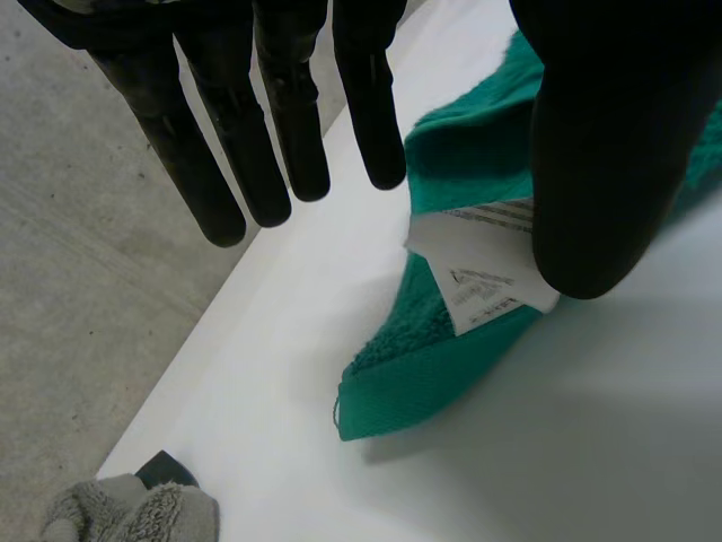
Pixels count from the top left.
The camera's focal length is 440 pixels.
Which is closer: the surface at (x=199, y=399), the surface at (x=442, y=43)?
the surface at (x=199, y=399)
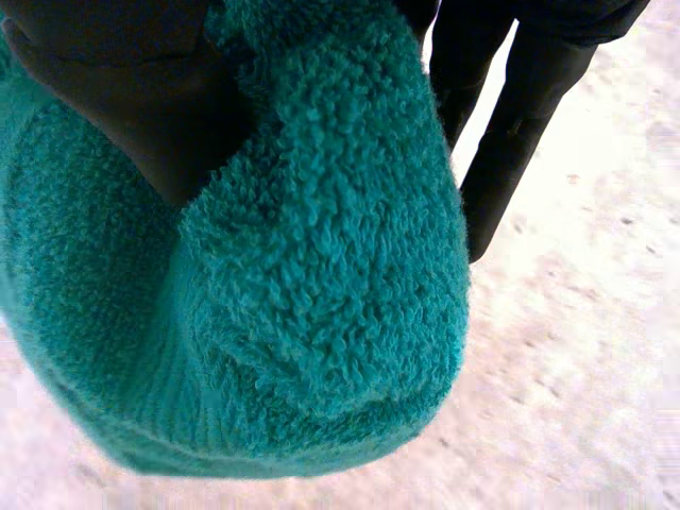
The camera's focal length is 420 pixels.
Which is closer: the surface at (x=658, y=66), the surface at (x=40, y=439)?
the surface at (x=40, y=439)
